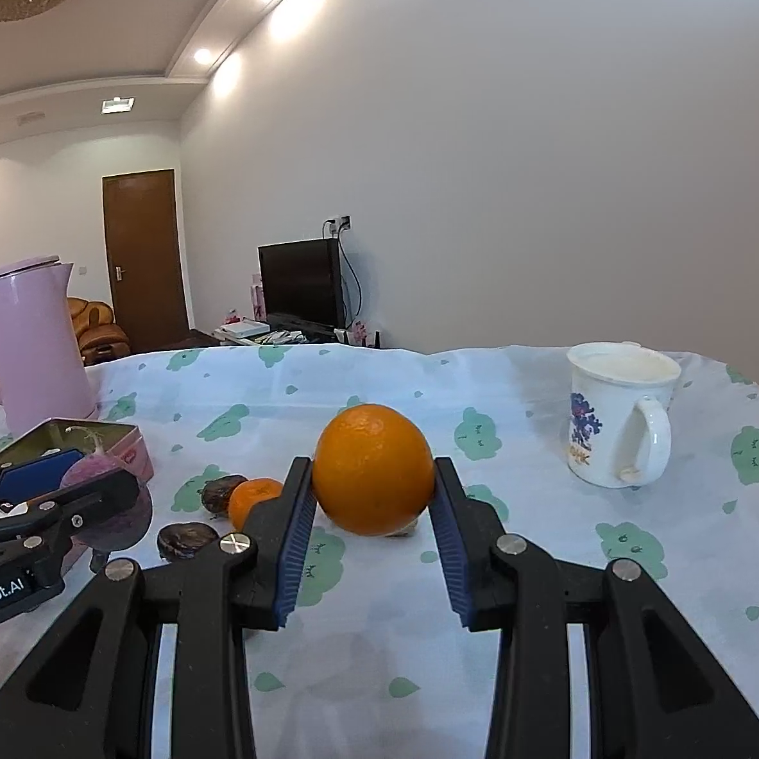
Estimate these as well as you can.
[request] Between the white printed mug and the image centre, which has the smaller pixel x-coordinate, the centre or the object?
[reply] the centre
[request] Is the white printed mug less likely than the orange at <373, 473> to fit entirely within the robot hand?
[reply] yes
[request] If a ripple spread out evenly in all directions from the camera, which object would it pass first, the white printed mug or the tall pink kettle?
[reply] the white printed mug
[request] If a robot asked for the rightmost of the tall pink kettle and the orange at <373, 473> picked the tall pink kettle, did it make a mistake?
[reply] yes
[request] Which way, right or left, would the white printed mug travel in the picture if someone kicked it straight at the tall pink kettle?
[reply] left
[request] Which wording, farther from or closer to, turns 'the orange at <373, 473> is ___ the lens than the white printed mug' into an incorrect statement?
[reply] farther from
